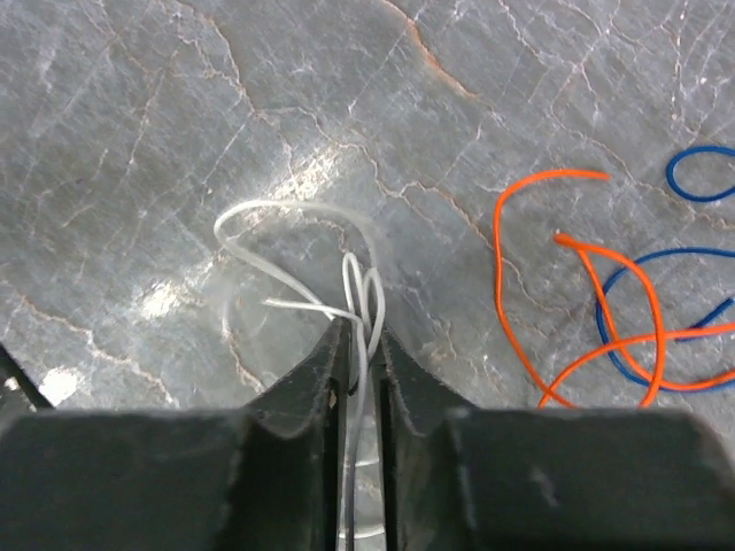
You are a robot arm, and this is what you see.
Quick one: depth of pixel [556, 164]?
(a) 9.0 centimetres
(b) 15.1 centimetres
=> b
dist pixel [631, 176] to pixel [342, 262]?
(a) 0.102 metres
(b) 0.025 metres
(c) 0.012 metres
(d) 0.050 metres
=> a
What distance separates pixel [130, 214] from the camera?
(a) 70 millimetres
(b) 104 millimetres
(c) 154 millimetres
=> c
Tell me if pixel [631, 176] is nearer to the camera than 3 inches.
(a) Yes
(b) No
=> b
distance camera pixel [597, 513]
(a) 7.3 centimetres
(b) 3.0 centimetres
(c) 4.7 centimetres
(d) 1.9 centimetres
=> b
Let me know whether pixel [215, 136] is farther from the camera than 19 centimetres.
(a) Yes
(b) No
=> b
